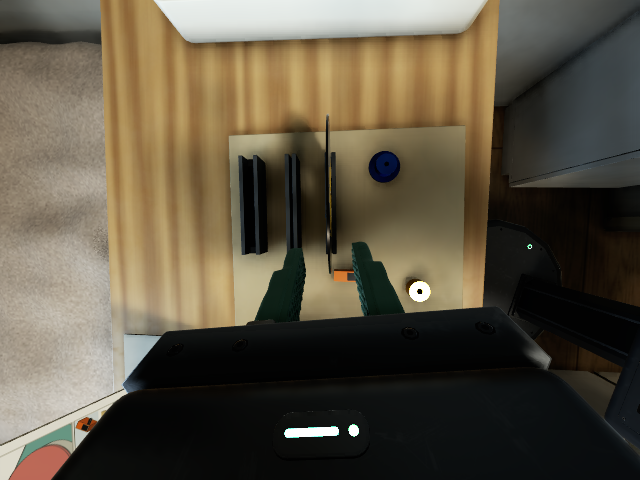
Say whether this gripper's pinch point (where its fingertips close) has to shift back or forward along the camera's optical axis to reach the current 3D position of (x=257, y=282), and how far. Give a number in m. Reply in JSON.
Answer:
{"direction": "forward", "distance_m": 0.206}

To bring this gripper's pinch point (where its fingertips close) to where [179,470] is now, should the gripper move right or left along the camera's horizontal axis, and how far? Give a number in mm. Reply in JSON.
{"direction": "left", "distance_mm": 32}

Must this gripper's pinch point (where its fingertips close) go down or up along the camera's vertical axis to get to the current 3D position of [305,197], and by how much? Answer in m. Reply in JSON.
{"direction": "up", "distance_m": 0.079}

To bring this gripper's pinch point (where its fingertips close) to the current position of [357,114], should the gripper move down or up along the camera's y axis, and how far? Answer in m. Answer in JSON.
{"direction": "up", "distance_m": 0.206}

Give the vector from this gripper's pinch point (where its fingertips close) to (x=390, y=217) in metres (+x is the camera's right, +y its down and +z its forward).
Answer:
(0.102, -0.047, 0.187)

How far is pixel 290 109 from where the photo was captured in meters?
0.36

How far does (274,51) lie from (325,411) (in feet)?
1.50

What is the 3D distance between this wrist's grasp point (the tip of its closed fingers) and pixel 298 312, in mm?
51

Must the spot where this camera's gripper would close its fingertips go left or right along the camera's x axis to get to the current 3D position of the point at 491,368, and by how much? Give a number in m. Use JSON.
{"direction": "right", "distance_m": 0.036}

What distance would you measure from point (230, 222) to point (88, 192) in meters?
0.64

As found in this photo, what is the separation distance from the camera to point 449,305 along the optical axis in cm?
35.2

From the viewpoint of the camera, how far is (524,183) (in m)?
0.99

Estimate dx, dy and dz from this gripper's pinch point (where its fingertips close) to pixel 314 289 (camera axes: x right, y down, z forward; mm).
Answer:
(-15, 66, 201)

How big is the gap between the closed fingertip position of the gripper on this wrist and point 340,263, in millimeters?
199

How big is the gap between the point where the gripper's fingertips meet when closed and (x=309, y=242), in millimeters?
199

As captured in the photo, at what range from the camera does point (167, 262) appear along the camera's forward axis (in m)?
0.39

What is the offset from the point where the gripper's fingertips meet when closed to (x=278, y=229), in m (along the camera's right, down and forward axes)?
(-0.071, -0.029, 0.199)

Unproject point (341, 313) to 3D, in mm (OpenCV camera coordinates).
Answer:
(34, 117, 363)

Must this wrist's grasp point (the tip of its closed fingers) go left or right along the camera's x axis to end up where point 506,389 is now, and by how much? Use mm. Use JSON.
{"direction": "right", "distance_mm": 34}

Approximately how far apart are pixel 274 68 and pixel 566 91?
108.4 centimetres
